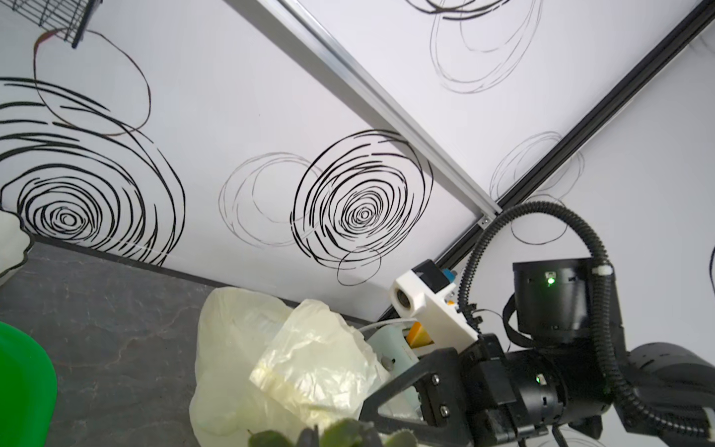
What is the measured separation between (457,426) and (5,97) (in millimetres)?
568

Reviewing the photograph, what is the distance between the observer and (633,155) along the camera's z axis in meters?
0.734

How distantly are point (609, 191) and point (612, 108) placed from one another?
172 mm

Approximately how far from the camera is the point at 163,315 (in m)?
0.474

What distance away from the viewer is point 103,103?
1.371 ft

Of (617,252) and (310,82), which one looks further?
(617,252)

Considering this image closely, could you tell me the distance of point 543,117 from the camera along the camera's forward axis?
749 mm

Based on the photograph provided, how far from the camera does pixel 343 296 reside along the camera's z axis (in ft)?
2.781

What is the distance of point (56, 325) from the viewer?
1.185 ft

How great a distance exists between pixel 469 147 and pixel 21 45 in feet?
2.292

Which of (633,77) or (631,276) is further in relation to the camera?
(633,77)

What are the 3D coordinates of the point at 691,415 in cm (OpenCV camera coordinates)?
(21.7, 11.8, 22.2)

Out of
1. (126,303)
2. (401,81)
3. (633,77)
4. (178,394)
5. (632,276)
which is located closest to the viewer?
(178,394)

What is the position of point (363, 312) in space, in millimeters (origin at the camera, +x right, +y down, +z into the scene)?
(14, 236, 920)

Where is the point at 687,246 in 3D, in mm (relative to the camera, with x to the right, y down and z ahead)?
(581, 41, 626)

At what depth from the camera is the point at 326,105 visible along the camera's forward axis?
0.544 meters

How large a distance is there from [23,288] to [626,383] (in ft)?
1.987

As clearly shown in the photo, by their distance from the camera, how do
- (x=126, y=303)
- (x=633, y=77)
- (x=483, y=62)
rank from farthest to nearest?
1. (x=633, y=77)
2. (x=483, y=62)
3. (x=126, y=303)

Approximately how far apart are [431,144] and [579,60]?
33.9 centimetres

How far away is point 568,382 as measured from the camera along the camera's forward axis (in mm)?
260

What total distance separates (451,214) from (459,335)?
58.2 cm

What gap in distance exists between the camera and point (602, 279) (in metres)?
0.259

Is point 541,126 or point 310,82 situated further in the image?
point 541,126
